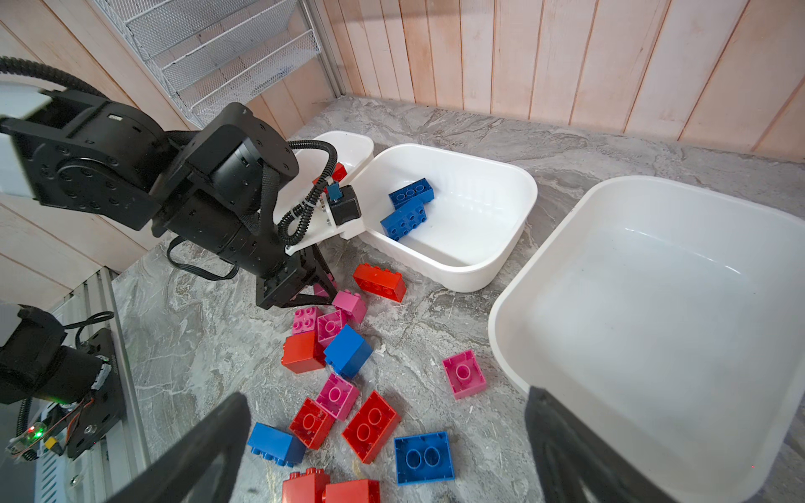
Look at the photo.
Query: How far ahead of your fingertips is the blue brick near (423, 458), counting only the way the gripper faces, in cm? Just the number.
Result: 7.9
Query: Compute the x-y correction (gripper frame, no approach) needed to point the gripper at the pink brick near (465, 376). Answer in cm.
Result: right by 8.3, then down by 14.1
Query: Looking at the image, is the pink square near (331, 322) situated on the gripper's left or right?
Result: left
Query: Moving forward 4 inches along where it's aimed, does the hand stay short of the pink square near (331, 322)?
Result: Yes.
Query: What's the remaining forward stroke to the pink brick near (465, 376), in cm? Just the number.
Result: 12.7
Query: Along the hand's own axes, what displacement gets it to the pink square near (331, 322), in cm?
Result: left by 5.9, then down by 14.4, then forward by 20.6
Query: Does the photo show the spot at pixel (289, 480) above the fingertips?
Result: No.
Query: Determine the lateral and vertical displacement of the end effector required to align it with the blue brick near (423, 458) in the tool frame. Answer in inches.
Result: right by 1.5, then down by 7.0
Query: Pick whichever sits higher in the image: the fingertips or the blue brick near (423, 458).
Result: The fingertips.
